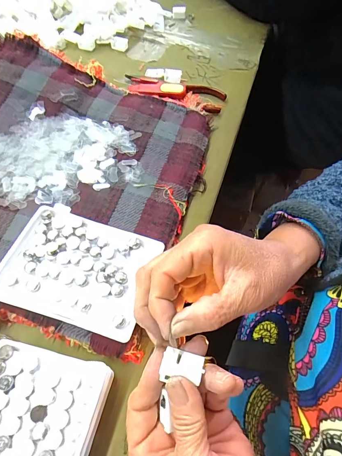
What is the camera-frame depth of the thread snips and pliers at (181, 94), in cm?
43.9
